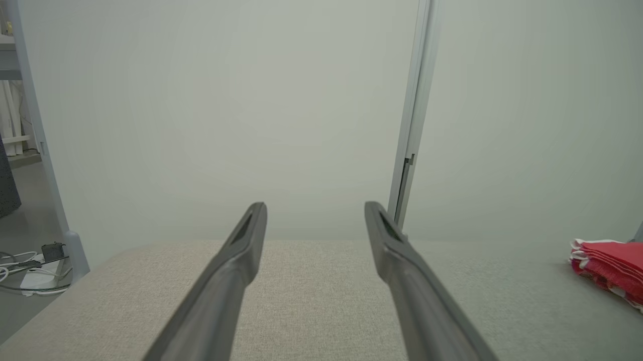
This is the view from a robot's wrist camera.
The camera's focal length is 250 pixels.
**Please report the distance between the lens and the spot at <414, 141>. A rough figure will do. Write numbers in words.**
Seventy-four centimetres

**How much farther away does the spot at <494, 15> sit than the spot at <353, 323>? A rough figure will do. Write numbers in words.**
Thirty-five centimetres

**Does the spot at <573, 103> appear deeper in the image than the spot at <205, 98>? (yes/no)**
Yes

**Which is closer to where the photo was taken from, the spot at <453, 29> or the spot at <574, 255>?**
The spot at <574, 255>

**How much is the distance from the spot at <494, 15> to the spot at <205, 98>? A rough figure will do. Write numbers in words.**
Eighty centimetres

